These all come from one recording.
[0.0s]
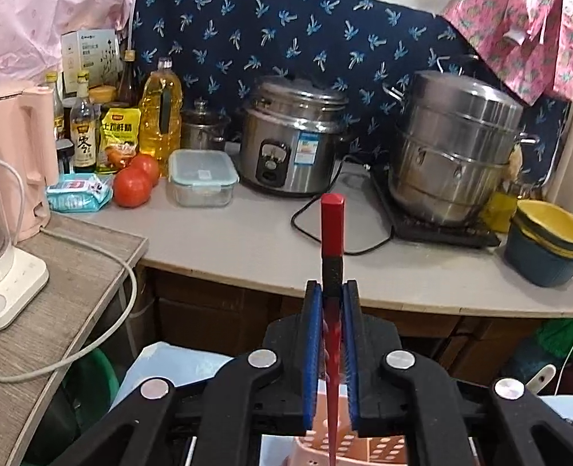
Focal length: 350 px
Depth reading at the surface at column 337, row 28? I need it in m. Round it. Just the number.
0.88

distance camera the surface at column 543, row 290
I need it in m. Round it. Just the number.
0.66

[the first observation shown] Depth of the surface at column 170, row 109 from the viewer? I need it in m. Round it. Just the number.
0.78

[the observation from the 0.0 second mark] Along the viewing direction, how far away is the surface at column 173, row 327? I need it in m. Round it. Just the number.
0.82

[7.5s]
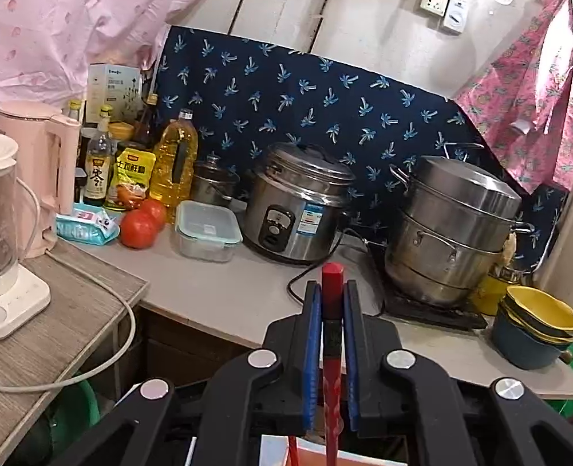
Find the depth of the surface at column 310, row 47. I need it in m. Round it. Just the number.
1.05

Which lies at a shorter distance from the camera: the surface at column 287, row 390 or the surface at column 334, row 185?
surface at column 287, row 390

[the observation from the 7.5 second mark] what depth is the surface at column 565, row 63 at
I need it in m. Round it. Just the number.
0.72

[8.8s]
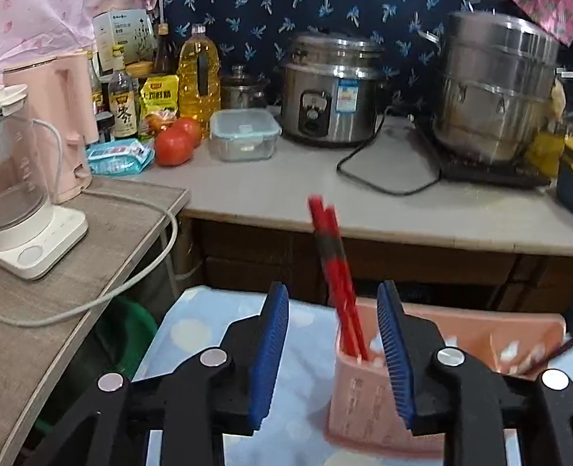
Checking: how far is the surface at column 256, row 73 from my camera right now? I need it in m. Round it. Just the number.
1.07

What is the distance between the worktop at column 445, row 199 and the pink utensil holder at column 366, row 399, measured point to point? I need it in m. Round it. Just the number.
0.51

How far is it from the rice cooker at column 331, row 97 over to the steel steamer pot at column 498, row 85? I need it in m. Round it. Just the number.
0.36

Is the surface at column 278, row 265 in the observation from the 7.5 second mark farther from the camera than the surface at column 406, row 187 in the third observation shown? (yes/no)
yes

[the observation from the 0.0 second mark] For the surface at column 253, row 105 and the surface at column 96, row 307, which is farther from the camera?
surface at column 253, row 105

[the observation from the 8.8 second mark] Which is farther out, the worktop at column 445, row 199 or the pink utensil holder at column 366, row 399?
worktop

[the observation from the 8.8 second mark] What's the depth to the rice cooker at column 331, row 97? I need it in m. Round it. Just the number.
0.73

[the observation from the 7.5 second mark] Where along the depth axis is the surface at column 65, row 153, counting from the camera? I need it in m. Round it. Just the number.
0.47

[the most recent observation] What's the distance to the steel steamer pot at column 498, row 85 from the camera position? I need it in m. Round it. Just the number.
0.57

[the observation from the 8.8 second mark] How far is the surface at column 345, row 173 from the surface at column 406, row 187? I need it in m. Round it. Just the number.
0.13

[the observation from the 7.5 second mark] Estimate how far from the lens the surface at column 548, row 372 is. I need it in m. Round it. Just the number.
0.67

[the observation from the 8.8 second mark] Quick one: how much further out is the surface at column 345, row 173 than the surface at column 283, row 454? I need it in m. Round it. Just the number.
0.42

